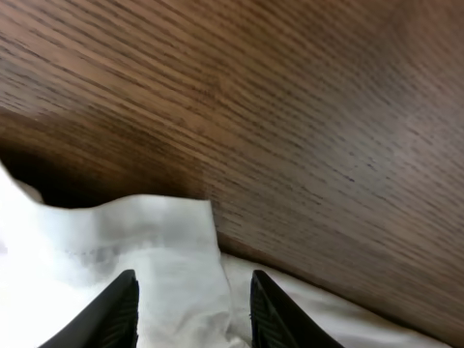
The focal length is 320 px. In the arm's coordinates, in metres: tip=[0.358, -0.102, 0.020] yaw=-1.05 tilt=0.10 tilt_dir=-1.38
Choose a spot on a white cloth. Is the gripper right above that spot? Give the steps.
White cloth: at (4, 261)
Spot straight below the gripper: (187, 226)
Error right in the picture ≈ -0.073 m
Error up in the picture ≈ -0.016 m
Picture right, in the arm's axes = (cos(yaw), sin(yaw)) = (cos(-1.05), sin(-1.05)) = (0.498, -0.867)
Picture up, in the arm's axes = (-sin(yaw), cos(yaw)) = (0.867, 0.498)
Move = error right × picture right + error up × picture up = -0.073 × (0.498, -0.867) + (-0.016) × (0.867, 0.498) = (-0.050, 0.055) m
New position = tip + move = (0.358, -0.102) + (-0.050, 0.055) = (0.308, -0.047) m
Distance to move = √((-0.050)² + 0.055²) = 0.074 m
Lined up (within 0.02 m)? 0.074 ≥ 0.02, so no
